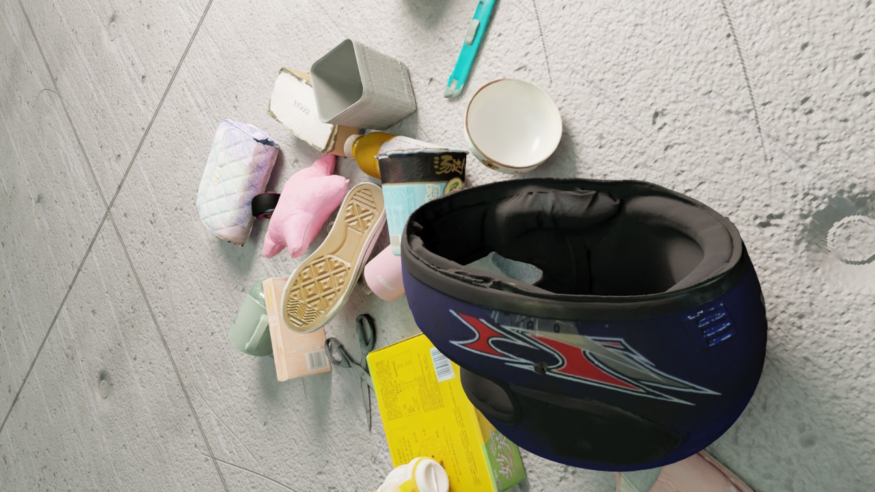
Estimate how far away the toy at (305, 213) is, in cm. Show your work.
Edges: (335, 156), (263, 256)
True span: about 18.5 cm
Span in pixels = sqrt((335 - 263)^2 + (256 - 156)^2) = 123 px
Focal length: about 630 px
Depth = focal length * true span / span in pixels = 630 * 18.5 / 123 = 94.8 cm
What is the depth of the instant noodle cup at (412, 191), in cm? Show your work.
Edges: (397, 150), (397, 256)
True span: about 12.3 cm
Span in pixels = 256 - 150 = 106 px
Depth = focal length * true span / span in pixels = 630 * 12.3 / 106 = 73.1 cm
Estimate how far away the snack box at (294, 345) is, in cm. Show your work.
Edges: (284, 277), (303, 377)
True span: about 15.9 cm
Span in pixels = sqrt((303 - 284)^2 + (377 - 277)^2) = 102 px
Depth = focal length * true span / span in pixels = 630 * 15.9 / 102 = 98.2 cm
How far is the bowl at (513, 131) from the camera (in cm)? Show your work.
Edges: (464, 126), (563, 126)
True span: about 11.6 cm
Span in pixels = 563 - 464 = 99 px
Depth = focal length * true span / span in pixels = 630 * 11.6 / 99 = 73.8 cm
